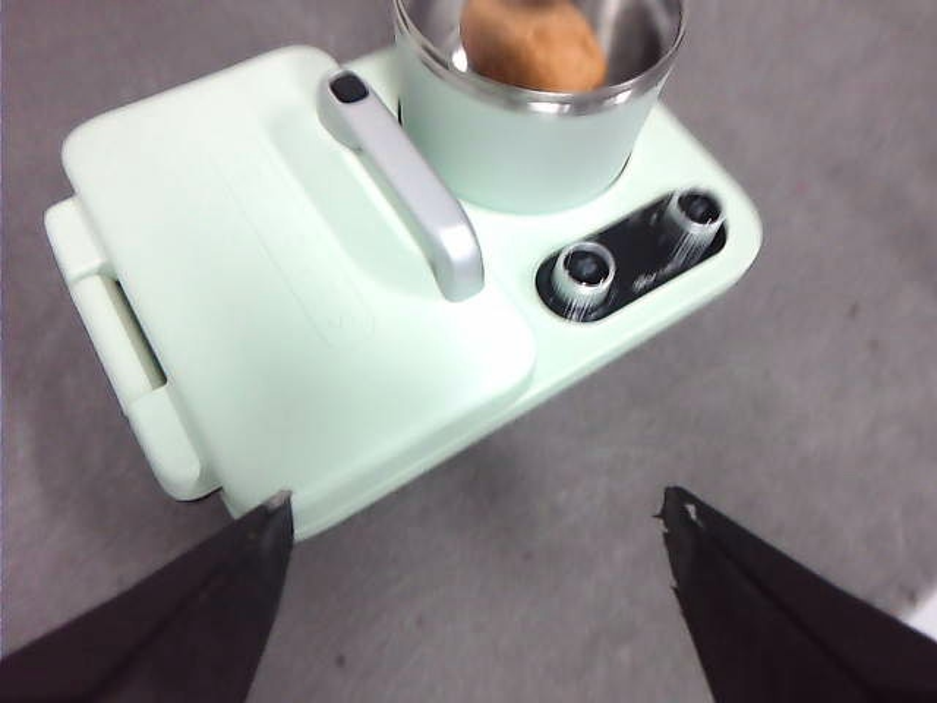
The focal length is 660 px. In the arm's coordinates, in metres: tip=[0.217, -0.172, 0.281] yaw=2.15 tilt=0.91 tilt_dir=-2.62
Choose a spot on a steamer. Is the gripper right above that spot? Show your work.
Steamer: at (511, 145)
Spot straight below the gripper: (452, 671)
Error right in the image ≈ 0.026 m
Error up in the image ≈ 0.237 m
Image right, in the arm's axes = (cos(yaw), sin(yaw)) = (cos(2.15), sin(2.15)) = (-0.547, 0.837)
Image up, in the arm's axes = (-sin(yaw), cos(yaw)) = (-0.837, -0.547)
Move = error right × image right + error up × image up = 0.026 × (-0.547, 0.837) + 0.237 × (-0.837, -0.547) = (-0.213, -0.108) m
Target = tip + move = (0.217, -0.172) + (-0.213, -0.108) = (0.004, -0.280) m
Distance to move = √((-0.213)² + (-0.108)²) = 0.239 m
Lined up (within 0.02 m)? 0.239 ≥ 0.02, so no
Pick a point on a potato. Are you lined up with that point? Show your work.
Potato: at (530, 46)
Spot straight below the gripper: (452, 671)
Error right in the image ≈ 0.035 m
Error up in the image ≈ 0.285 m
Image right, in the arm's axes = (cos(yaw), sin(yaw)) = (cos(2.15), sin(2.15)) = (-0.547, 0.837)
Image up, in the arm's axes = (-sin(yaw), cos(yaw)) = (-0.837, -0.547)
Move = error right × image right + error up × image up = 0.035 × (-0.547, 0.837) + 0.285 × (-0.837, -0.547) = (-0.258, -0.127) m
Target = tip + move = (0.217, -0.172) + (-0.258, -0.127) = (-0.041, -0.299) m
Distance to move = √((-0.258)² + (-0.127)²) = 0.288 m
Lined up (within 0.02 m)? 0.288 ≥ 0.02, so no
